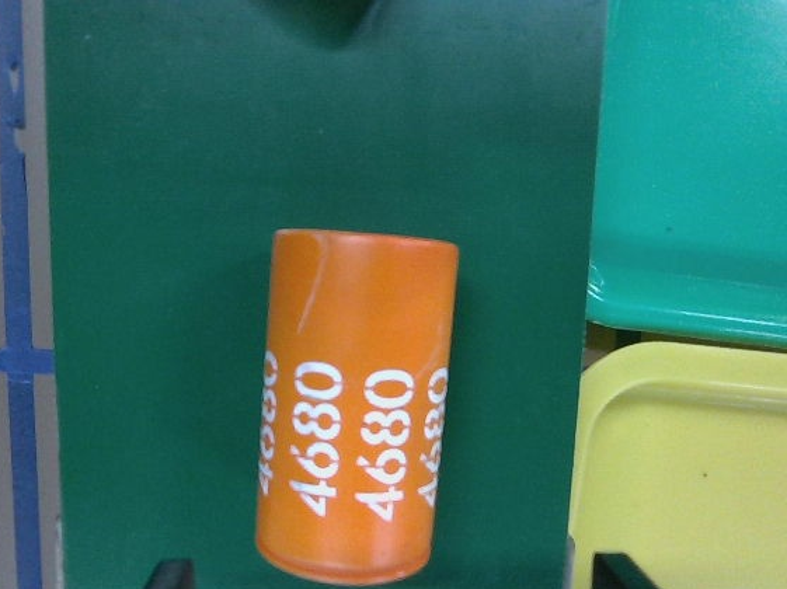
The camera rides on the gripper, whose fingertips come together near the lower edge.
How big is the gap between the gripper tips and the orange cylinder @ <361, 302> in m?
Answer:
0.069 m
